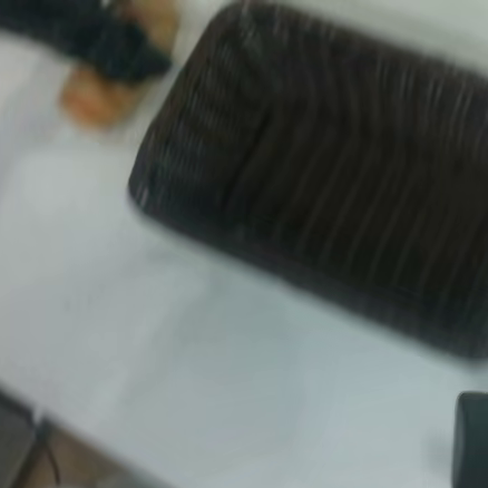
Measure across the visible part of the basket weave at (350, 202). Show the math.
Real size ≈ 18.4 cm
Edge pixels: (312, 291), (415, 54)
Apparent size = √((415 − 312)² + (291 − 54)²) = 258 px
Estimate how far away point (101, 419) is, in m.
0.57
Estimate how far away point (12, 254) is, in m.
0.61
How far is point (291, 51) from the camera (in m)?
0.53
